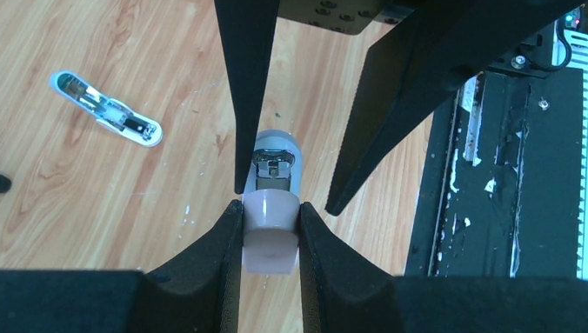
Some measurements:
> At what distance from the camera does the spot at (355, 166) appear?
(A) 5.7 inches (B) 8.2 inches
A
> Of the two, the spot at (448, 315) and the spot at (316, 34), which is closest to the camera?
(A) the spot at (316, 34) (B) the spot at (448, 315)
B
> Estimate the camera's range to the spot at (571, 223).
(A) 7.2 inches (B) 14.0 inches
B
> Distance from camera to the spot at (257, 55): does it exceed 2 inches?
(A) Yes (B) No
A
> Can you tell how far the spot at (212, 113) is from the camera?
(A) 15.5 inches (B) 47.3 inches (C) 27.1 inches (D) 8.9 inches
A
> Could you work out the distance between the spot at (571, 223) and the spot at (123, 94)?
(A) 18.3 inches (B) 36.1 inches
A
> The spot at (123, 94) — depth?
(A) 23.3 inches (B) 34.5 inches (C) 15.8 inches
C
> Estimate the real-world distance between the spot at (257, 55) and the spot at (316, 34).
(A) 22.8 inches (B) 13.3 inches
B
